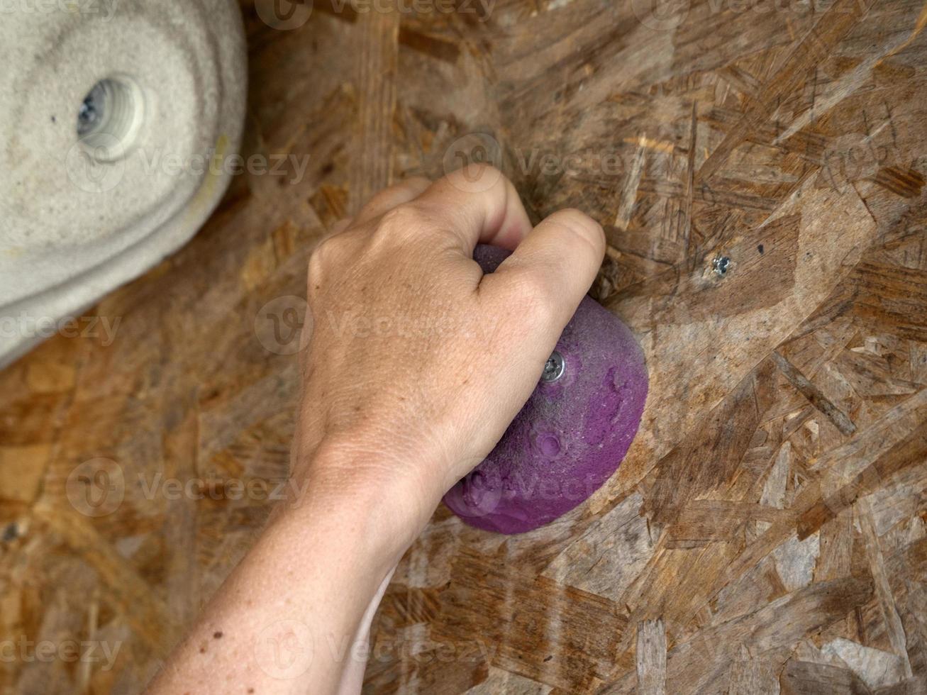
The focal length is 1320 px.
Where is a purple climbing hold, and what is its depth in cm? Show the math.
Pixel: (561, 425)
Endpoints: (503, 531), (616, 320)
Span in the image = sqrt((616 - 503)^2 + (531 - 320)^2) = 239 px
Real span: about 10.5 cm
Depth = focal length * real span / span in the image = 1320 * 10.5 / 239 = 58.0 cm
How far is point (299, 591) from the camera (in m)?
0.487
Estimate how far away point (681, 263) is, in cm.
59.7
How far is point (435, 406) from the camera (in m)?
0.521
